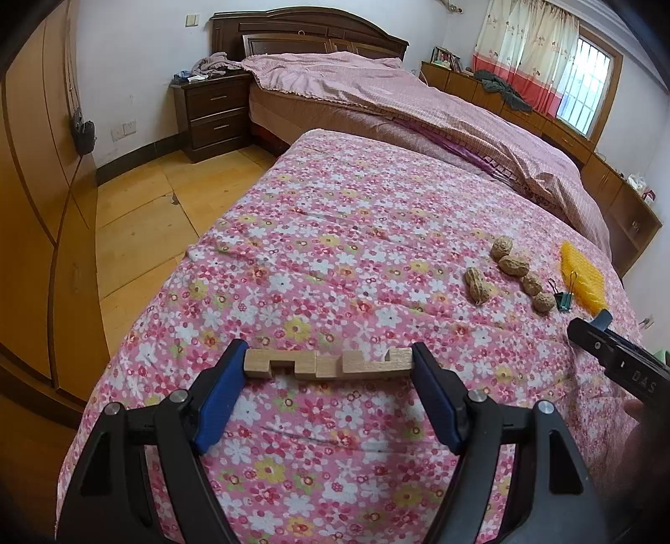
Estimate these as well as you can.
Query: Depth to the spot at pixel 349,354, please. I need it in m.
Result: 0.107 m or so.
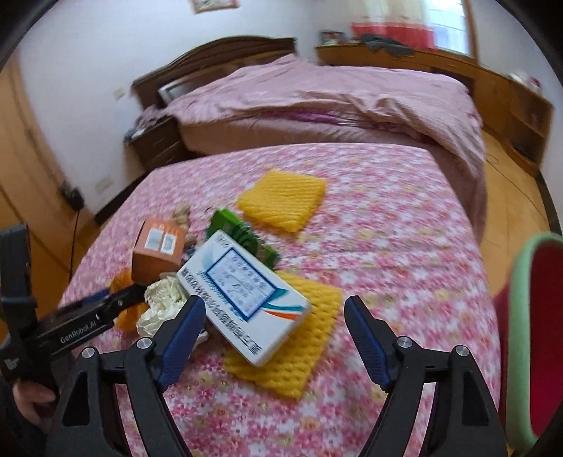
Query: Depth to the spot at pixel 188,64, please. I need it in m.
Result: 1.403 m or so.
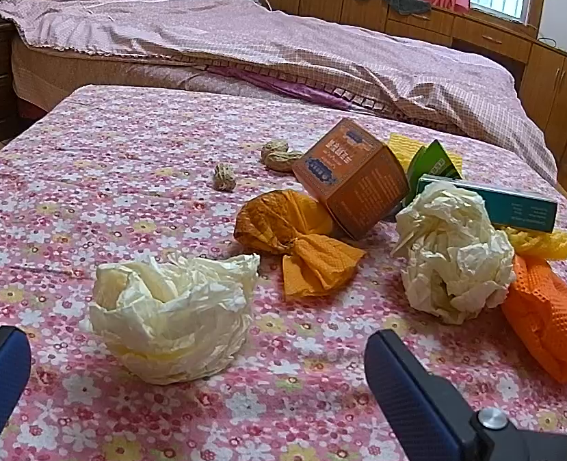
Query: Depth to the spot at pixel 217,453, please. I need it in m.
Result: 0.129 m or so.
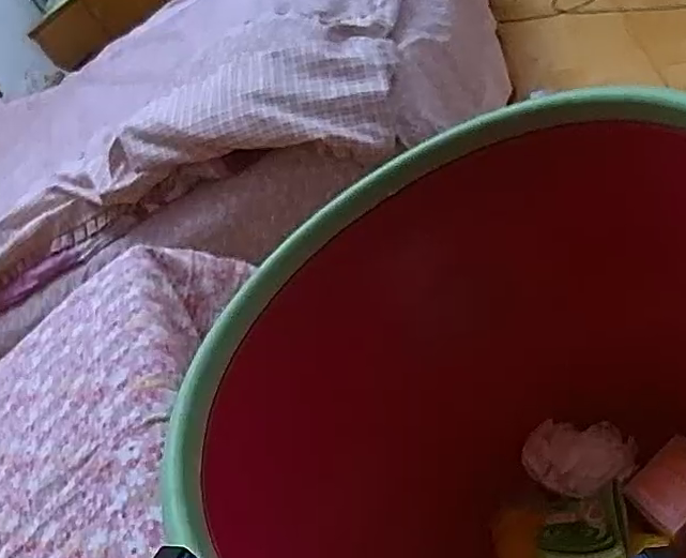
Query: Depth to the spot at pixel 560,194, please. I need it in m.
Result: 0.282 m or so.
